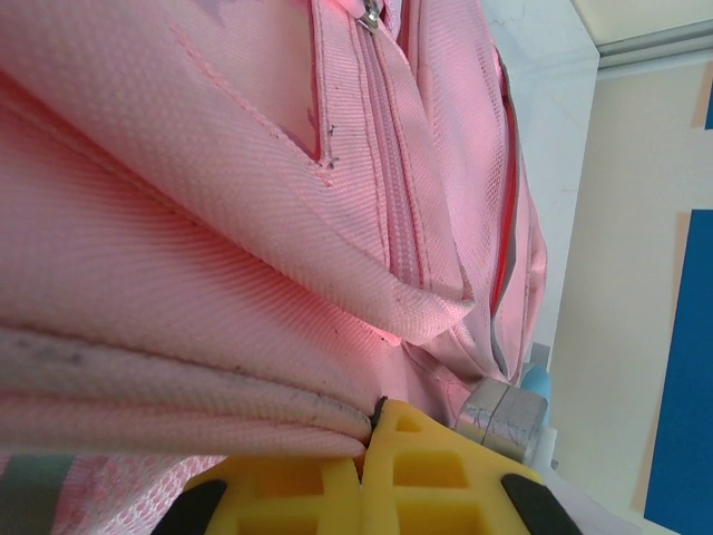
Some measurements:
The point at [576, 73] appears at a camera distance of 571 mm.
The point at [292, 485] is at a depth of 61 mm.
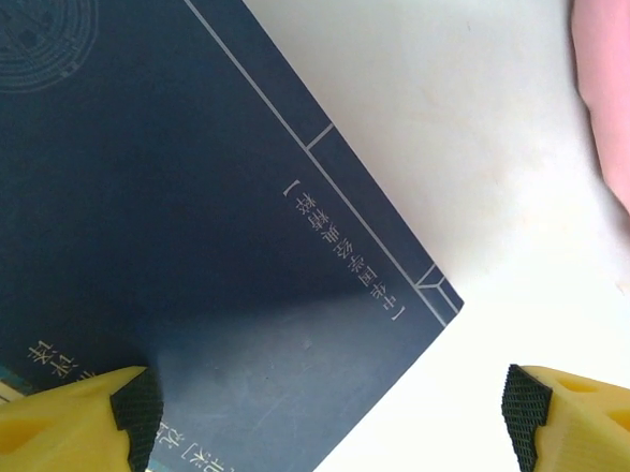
The point at [427, 415] appears at a camera distance of 138 mm.
The point at [77, 132] is at a depth of 81 mm.
